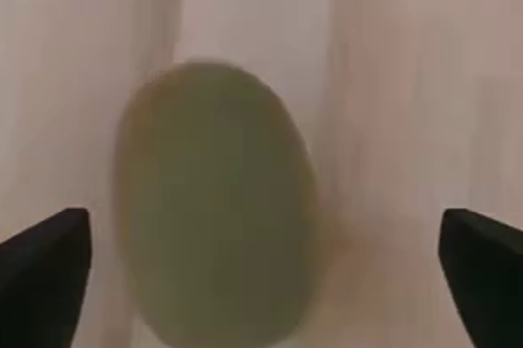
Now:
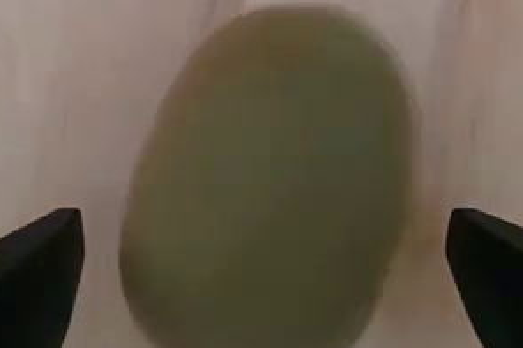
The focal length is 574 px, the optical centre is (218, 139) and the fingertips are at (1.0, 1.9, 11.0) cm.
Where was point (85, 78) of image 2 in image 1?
[47, 128]
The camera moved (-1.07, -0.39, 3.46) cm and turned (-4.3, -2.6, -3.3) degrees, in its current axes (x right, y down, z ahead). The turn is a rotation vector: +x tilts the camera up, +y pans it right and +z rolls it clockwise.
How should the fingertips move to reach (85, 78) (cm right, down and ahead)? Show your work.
Match in image 1: (47, 128)
Lens distortion: small
Without the rotation = (47, 128) rotated by (4.3, 2.6, 3.3) degrees = (76, 76)
Disparity in x = 76 - 85 = -9 px, too small to triangulate
Estimated depth: about 13.4 cm
Right of the camera = (x - centre x) * depth / focal length = (85 - 218) * 13.4 / 574 = -3.1 cm
Down from the camera = (y - centre y) * depth / focal length = (78 - 139) * 13.4 / 574 = -1.4 cm
From the fingertips = (right, down, depth) - fingertips = (-3.1, -1.4, 13.4) - (1.0, 1.9, 11.0) = (-4.1, -3.3, 2.4) cm
Between the fingers? no
